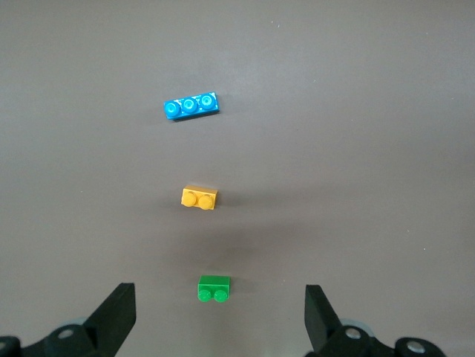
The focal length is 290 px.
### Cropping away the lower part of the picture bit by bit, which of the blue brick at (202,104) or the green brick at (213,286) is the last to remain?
the blue brick

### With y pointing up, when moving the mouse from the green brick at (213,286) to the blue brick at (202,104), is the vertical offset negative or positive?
positive

